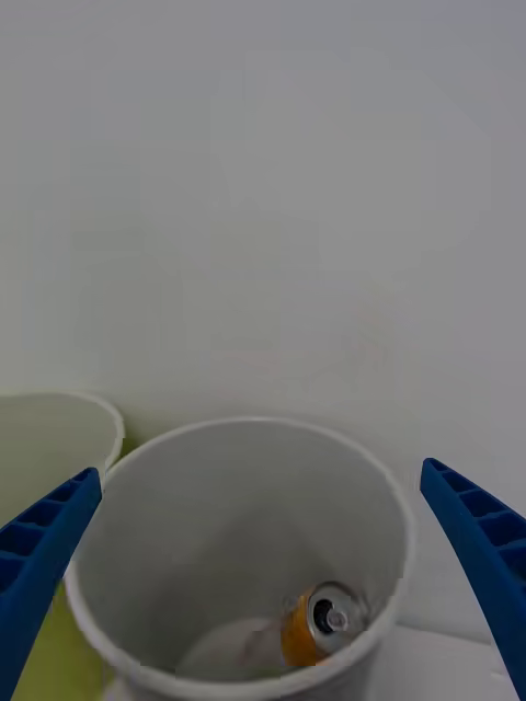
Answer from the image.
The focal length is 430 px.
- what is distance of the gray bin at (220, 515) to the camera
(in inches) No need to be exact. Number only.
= 15
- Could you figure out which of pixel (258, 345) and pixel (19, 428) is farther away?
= pixel (19, 428)
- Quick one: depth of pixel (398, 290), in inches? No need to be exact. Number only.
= 11
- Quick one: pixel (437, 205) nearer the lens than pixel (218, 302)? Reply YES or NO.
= YES
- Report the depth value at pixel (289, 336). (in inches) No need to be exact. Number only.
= 13
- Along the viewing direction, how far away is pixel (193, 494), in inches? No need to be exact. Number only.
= 14
